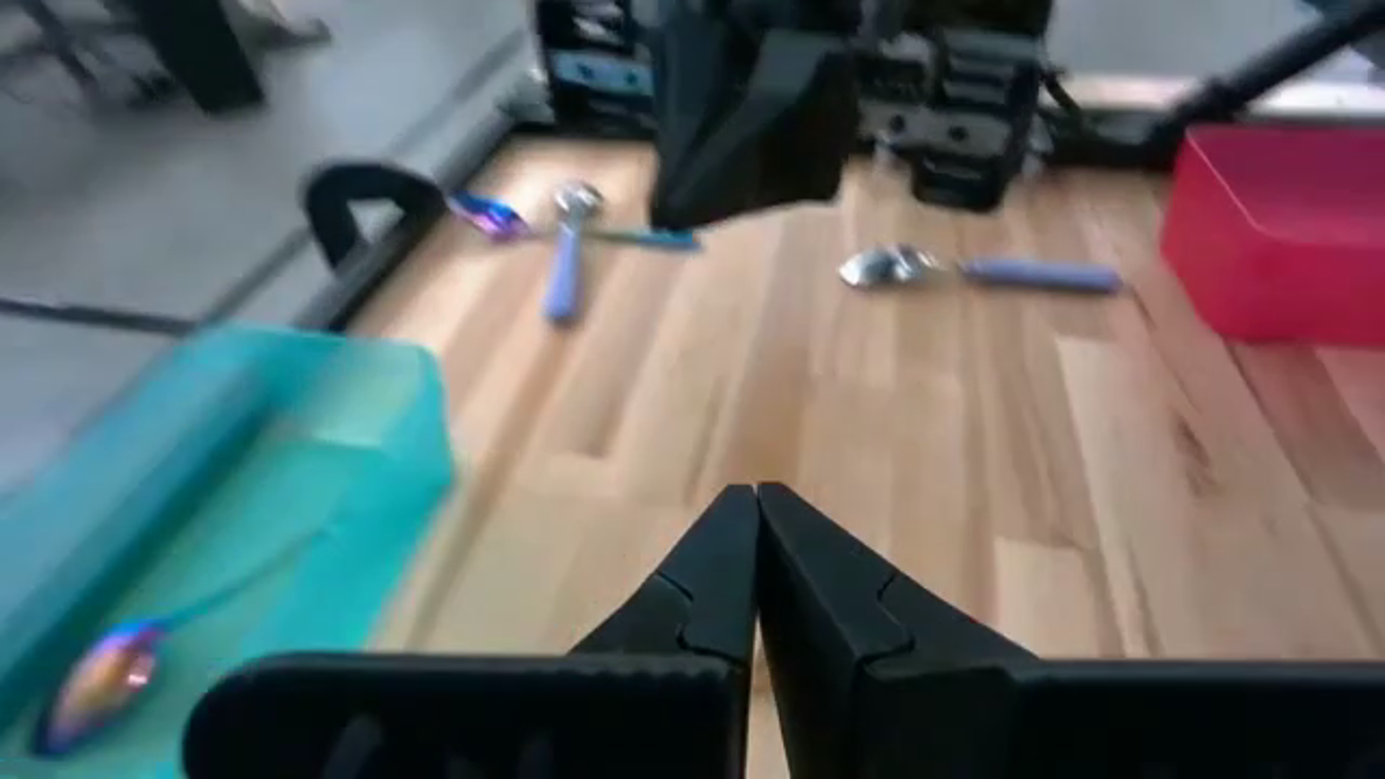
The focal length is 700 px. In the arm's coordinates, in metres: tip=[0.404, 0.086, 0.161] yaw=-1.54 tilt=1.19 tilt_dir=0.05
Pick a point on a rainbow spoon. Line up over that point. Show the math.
Rainbow spoon: pixel (109, 680)
Going straight down, the gripper lands: below the image
Offset right in the image ≈ -0.240 m
Offset up in the image ≈ 0.053 m
Image right, in the arm's axes = (cos(yaw), sin(yaw)) = (cos(-1.54), sin(-1.54)) = (0.031, -1.000)
Image up, in the arm's axes = (-sin(yaw), cos(yaw)) = (1.000, 0.031)
Move = offset right × image right + offset up × image up = -0.240 × (0.031, -1.000) + 0.053 × (1.000, 0.031) = (0.046, 0.242) m
Target = tip + move = (0.404, 0.086) + (0.046, 0.242) = (0.450, 0.328) m
Length of the move = √(0.046² + 0.242²) = 0.246 m
Lined up before the move (within 0.02 m)? 0.246 ≥ 0.02, so no
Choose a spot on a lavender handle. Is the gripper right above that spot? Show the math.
Lavender handle: pixel (565, 273)
Going straight down, the gripper lands: below the image
Offset right in the image ≈ -0.102 m
Offset up in the image ≈ 0.314 m
Image right, in the arm's axes = (cos(yaw), sin(yaw)) = (cos(-1.54), sin(-1.54)) = (0.031, -1.000)
Image up, in the arm's axes = (-sin(yaw), cos(yaw)) = (1.000, 0.031)
Move = offset right × image right + offset up × image up = -0.102 × (0.031, -1.000) + 0.314 × (1.000, 0.031) = (0.311, 0.112) m
Target = tip + move = (0.404, 0.086) + (0.311, 0.112) = (0.715, 0.198) m
Length of the move = √(0.311² + 0.112²) = 0.331 m
Lined up (within 0.02 m)? 0.331 ≥ 0.02, so no
